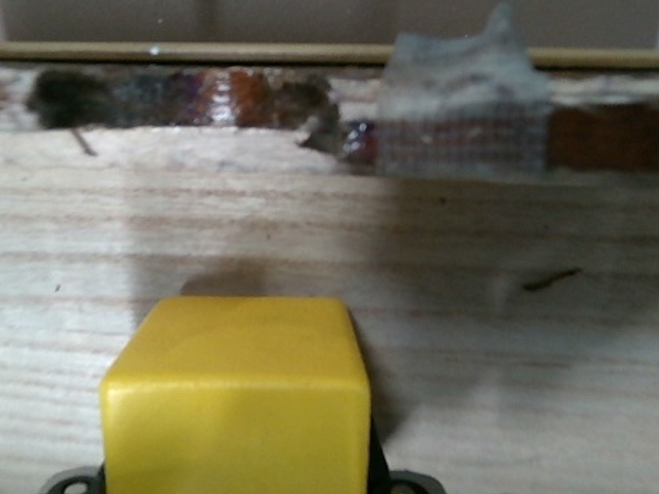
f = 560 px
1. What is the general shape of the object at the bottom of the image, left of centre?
Block-like, with rounded edges.
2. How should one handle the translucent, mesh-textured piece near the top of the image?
Grip it gently by its raised upper edge.
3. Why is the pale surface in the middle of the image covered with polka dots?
It has no polka dots; it shows streaked wood grain.
4. camera to the yellow block at (239, 383) longer than camera to the pale wood floor at (549, 367)?
no
